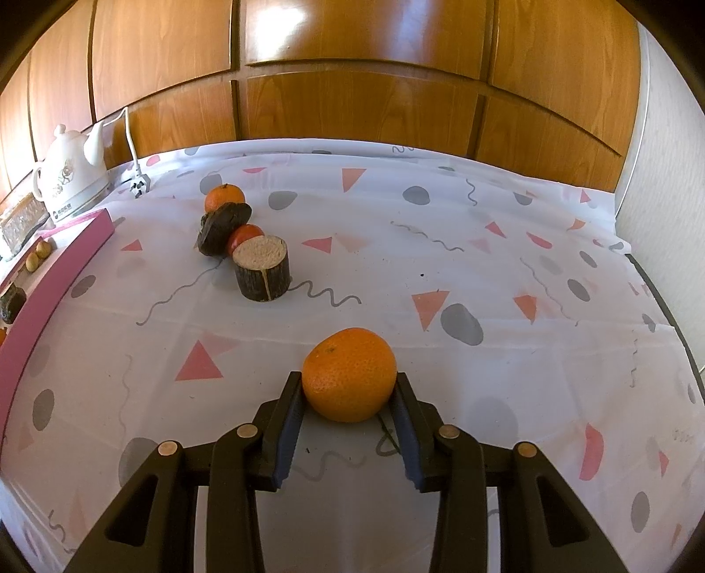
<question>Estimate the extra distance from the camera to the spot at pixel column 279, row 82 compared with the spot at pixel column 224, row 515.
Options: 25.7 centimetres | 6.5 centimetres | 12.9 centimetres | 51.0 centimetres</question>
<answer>25.7 centimetres</answer>
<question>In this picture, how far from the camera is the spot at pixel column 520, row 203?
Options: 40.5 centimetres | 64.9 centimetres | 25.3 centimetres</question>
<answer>25.3 centimetres</answer>
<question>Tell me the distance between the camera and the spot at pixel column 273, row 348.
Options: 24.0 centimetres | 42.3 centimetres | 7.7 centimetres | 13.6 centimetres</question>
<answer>13.6 centimetres</answer>
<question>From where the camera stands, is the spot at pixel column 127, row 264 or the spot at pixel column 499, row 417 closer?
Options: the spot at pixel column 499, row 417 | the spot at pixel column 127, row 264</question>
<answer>the spot at pixel column 499, row 417</answer>
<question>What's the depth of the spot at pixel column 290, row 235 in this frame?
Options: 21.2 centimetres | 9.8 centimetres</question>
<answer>21.2 centimetres</answer>
